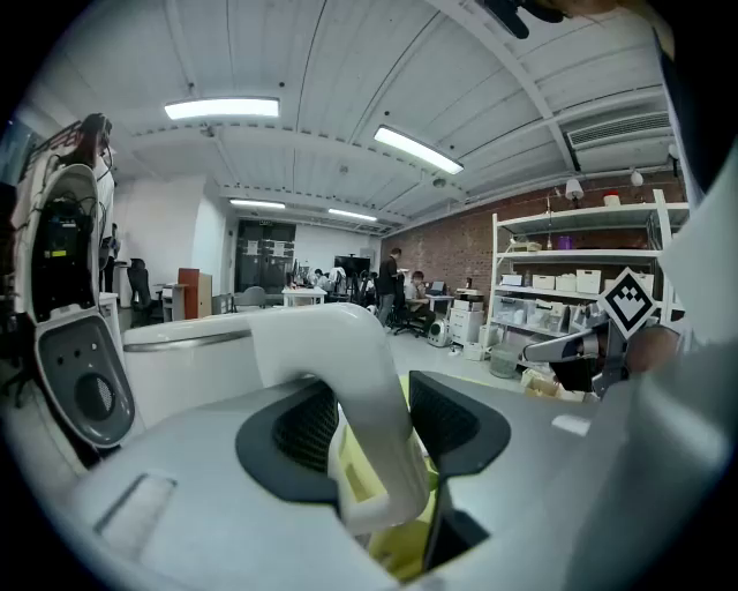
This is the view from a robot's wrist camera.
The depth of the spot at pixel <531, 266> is 191.6 centimetres.
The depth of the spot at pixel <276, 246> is 456.4 centimetres.
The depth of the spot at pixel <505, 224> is 183.7 centimetres.
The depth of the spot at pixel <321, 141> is 186.1 centimetres.
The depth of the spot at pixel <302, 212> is 419.9 centimetres.
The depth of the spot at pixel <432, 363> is 202.9 centimetres.
